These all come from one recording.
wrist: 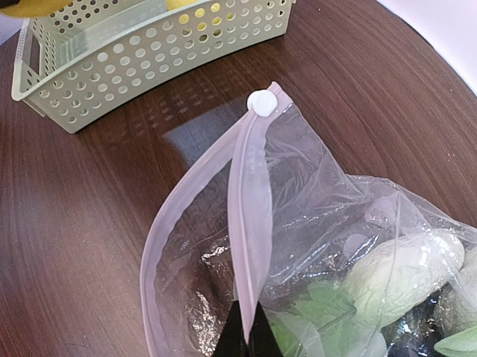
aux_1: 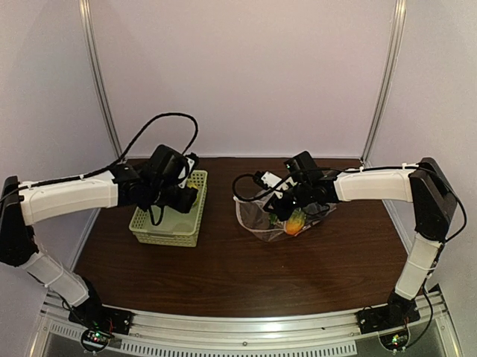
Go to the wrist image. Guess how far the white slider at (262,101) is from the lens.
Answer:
13.8 centimeters.
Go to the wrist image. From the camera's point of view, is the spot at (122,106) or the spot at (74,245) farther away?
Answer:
The spot at (122,106).
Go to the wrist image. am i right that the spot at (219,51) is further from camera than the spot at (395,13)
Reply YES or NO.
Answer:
NO.
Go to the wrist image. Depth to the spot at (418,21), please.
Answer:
29.0 centimeters.
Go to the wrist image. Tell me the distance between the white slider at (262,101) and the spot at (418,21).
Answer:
38.2 centimeters.
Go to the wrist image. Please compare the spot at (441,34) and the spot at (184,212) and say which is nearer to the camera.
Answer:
The spot at (184,212).
